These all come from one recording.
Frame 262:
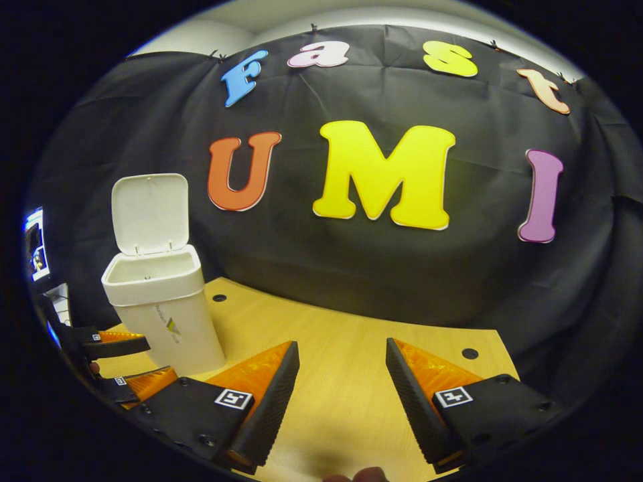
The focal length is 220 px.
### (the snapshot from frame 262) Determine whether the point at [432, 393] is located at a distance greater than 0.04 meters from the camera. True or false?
True

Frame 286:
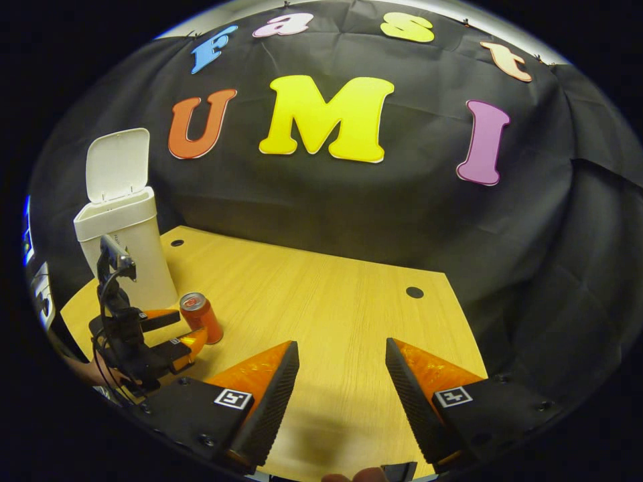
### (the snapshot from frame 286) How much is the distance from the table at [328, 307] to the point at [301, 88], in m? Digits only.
0.665

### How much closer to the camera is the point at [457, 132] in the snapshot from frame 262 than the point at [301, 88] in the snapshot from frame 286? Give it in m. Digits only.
0.066

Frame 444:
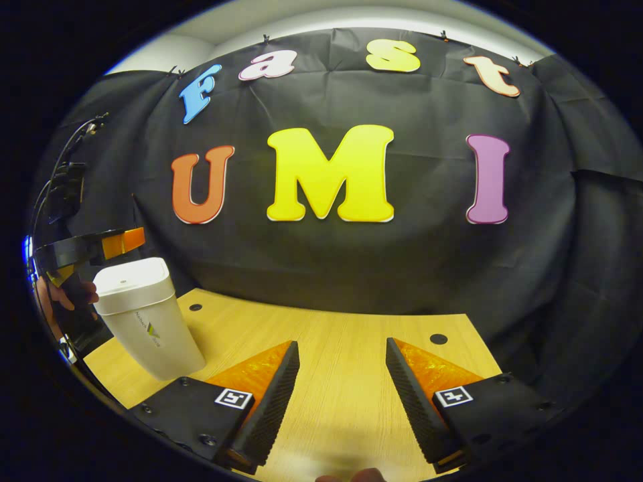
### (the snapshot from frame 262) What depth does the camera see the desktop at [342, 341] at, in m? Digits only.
0.519

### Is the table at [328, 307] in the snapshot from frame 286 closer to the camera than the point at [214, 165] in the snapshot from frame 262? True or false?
True

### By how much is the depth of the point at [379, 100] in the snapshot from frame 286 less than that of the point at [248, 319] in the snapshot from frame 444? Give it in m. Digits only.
0.215

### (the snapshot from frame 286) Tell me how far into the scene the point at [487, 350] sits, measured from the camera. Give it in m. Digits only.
0.625

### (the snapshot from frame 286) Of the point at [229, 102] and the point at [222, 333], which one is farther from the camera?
point at [229, 102]

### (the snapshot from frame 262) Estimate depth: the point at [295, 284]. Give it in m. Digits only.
0.671

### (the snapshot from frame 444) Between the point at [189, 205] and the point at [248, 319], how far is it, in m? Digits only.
0.491

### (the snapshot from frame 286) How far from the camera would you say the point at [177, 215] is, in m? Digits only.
0.732

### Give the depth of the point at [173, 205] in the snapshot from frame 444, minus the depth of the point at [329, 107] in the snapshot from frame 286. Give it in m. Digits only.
0.217

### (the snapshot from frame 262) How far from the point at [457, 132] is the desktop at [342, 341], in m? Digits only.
0.683

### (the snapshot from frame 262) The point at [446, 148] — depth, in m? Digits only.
0.393

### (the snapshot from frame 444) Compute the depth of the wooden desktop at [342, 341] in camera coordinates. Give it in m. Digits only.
0.531

